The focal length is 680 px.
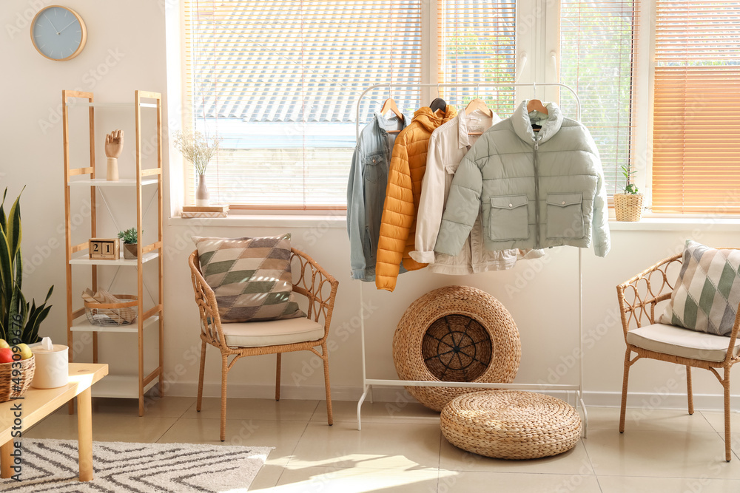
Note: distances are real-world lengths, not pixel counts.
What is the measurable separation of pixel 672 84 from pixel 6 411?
3.30 metres

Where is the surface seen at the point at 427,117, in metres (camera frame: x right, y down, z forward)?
(0.26, -0.58, 3.03)

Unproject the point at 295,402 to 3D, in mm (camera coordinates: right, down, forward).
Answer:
(-389, 817, 3551)

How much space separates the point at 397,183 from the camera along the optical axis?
289 centimetres

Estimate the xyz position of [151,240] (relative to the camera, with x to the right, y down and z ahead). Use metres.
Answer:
(-1.15, -0.03, 3.58)

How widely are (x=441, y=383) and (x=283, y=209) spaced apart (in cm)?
131

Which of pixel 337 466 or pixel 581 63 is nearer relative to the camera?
pixel 337 466

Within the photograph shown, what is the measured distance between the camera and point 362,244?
3.02 meters

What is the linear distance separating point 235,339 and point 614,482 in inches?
65.0

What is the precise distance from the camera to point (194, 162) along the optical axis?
3580 mm

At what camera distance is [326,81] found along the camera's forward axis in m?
3.66

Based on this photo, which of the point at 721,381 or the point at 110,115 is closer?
the point at 721,381

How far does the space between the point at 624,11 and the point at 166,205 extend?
2.57 meters

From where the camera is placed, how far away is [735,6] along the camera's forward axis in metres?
3.41

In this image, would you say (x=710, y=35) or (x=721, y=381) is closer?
(x=721, y=381)

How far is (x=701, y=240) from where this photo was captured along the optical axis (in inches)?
132

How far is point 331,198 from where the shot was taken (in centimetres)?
373

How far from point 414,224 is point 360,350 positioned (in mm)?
874

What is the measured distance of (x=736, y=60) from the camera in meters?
3.44

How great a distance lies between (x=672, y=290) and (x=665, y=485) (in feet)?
3.56

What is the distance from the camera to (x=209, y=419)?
129 inches
